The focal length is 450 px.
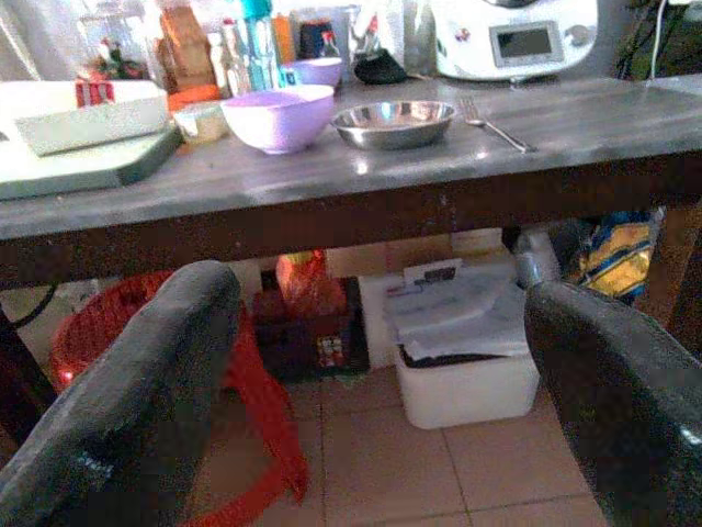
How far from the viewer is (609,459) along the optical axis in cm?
7.3

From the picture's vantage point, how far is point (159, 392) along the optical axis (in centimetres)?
6.2

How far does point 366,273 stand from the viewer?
1063 millimetres

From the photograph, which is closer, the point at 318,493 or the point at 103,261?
the point at 103,261

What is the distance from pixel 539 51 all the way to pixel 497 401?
2.391 ft

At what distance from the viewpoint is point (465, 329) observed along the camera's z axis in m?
0.934

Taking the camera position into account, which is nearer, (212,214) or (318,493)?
(212,214)

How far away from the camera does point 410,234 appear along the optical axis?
48.7 cm

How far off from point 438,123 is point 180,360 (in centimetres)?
47.3

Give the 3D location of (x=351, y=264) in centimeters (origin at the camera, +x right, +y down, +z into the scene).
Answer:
(-0.4, 0.0, 104.6)

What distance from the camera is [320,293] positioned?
112.2 centimetres

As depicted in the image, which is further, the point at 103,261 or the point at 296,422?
the point at 296,422

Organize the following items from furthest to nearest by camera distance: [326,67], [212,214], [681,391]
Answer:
[326,67]
[212,214]
[681,391]

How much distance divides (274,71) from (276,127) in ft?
0.870

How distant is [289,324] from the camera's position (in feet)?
3.668

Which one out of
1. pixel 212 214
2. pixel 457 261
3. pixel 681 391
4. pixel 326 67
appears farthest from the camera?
pixel 457 261

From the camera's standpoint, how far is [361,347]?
1.232 m

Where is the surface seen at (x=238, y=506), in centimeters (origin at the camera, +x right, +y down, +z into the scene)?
(-20.9, 44.4, 80.7)

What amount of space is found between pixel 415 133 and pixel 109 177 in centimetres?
34.9

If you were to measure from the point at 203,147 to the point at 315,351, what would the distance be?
0.696 metres

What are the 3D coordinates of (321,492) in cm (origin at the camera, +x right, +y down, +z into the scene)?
(-6.7, 49.1, 95.0)

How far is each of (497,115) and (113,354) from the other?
639 mm

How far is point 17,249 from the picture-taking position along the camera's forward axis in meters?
0.458
